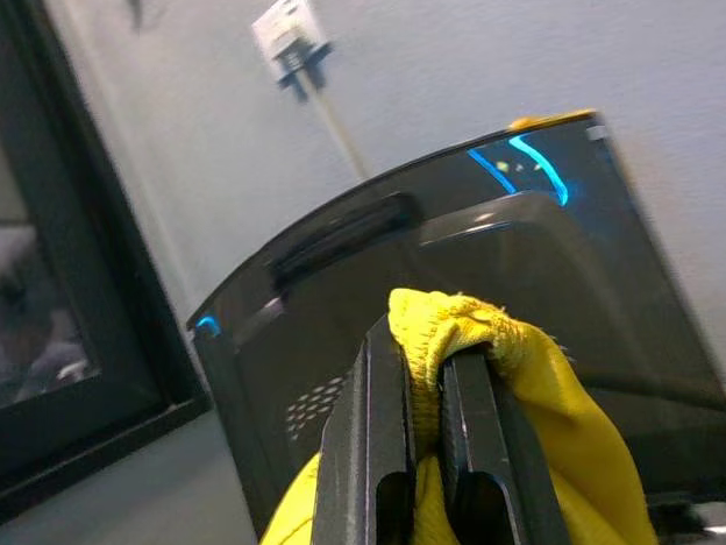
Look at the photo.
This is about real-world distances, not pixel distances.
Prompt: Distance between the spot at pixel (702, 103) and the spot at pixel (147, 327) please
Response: 69.4 centimeters.

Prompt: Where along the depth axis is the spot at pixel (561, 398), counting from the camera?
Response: 9.2 centimeters.

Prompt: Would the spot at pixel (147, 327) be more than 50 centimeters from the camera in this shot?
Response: Yes.

